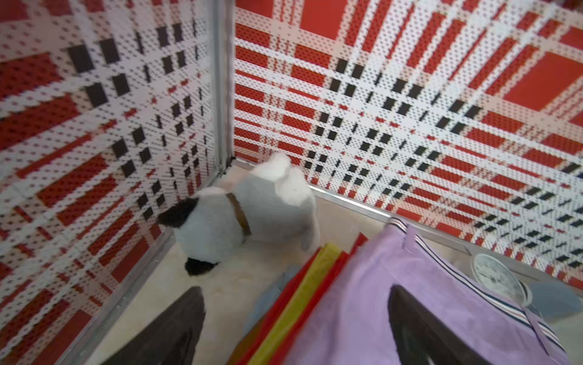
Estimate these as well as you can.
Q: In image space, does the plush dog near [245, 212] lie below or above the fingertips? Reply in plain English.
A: In the picture, the plush dog near [245, 212] is above the fingertips.
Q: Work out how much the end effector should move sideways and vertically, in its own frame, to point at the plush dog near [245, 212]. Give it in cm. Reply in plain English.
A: Move 8.1 cm left and 10.9 cm down.
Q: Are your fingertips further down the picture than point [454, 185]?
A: Yes.
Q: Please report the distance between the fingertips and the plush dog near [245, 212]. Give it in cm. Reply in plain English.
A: 25.8 cm, roughly.
